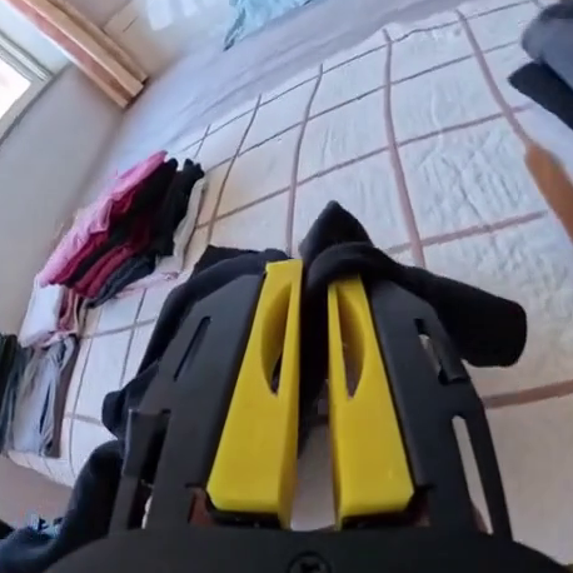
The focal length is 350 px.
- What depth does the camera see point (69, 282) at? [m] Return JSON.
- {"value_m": 0.806}
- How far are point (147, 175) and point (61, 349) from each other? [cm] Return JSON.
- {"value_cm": 58.0}
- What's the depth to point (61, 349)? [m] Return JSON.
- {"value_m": 0.920}
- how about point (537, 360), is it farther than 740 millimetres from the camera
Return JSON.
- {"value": false}
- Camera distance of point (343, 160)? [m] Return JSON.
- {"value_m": 0.624}
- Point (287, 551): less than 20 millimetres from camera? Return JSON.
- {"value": false}
